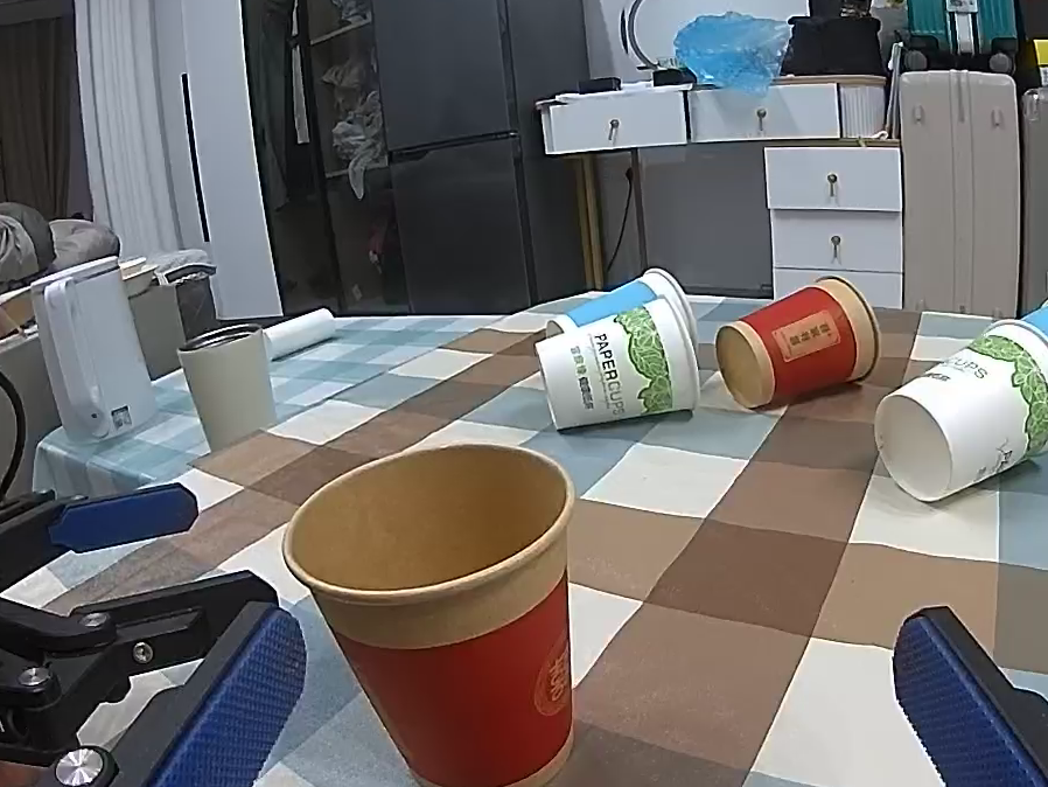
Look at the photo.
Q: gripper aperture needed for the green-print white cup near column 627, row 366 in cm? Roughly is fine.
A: about 6 cm
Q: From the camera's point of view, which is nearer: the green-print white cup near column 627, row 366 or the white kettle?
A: the green-print white cup
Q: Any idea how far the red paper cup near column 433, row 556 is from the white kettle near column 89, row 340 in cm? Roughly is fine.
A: about 79 cm
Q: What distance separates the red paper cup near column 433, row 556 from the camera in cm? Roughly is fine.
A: about 21 cm
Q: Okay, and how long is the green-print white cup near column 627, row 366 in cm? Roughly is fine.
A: about 9 cm
